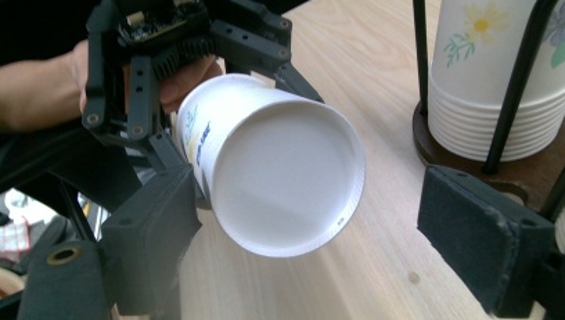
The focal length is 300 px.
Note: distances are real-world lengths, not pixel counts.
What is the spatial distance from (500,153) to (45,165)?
44.6 centimetres

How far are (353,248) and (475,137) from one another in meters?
0.099

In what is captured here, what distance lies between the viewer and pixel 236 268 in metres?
0.216

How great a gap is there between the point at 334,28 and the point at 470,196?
345 millimetres

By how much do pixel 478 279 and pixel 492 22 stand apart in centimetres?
11.4

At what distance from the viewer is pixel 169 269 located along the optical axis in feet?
0.236

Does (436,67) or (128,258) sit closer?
(128,258)

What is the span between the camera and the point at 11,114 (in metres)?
0.332

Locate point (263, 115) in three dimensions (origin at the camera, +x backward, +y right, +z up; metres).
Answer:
(-0.088, -0.005, 0.013)

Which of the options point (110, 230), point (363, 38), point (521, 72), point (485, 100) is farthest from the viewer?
point (363, 38)

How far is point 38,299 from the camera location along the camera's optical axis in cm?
4.9

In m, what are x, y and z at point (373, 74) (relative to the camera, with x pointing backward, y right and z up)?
(-0.295, 0.089, 0.084)

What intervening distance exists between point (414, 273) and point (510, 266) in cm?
11.9

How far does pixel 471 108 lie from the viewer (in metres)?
0.163

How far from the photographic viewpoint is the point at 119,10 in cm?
15.5

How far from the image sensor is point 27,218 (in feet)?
4.718

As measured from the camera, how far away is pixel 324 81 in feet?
1.037

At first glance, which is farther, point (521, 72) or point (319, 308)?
point (319, 308)

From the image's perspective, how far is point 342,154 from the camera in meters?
0.100

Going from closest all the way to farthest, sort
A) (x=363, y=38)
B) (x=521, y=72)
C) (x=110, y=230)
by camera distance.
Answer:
(x=110, y=230), (x=521, y=72), (x=363, y=38)

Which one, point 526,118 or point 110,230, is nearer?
point 110,230

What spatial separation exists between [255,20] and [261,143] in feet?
0.371

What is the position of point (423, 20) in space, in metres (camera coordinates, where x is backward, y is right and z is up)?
(-0.178, 0.083, 0.083)
